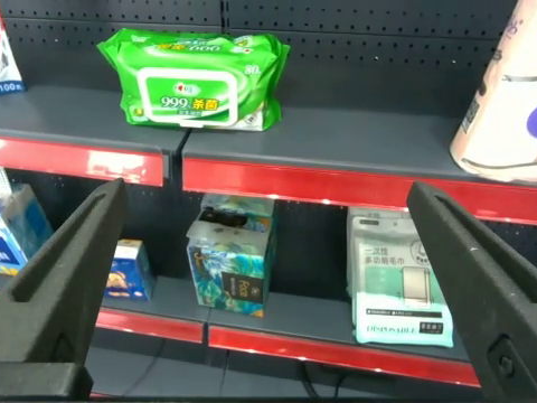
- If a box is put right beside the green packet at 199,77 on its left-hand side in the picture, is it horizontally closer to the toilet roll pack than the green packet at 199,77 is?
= no
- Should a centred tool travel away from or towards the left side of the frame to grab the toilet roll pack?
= away from
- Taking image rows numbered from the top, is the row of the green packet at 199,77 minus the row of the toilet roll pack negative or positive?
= negative
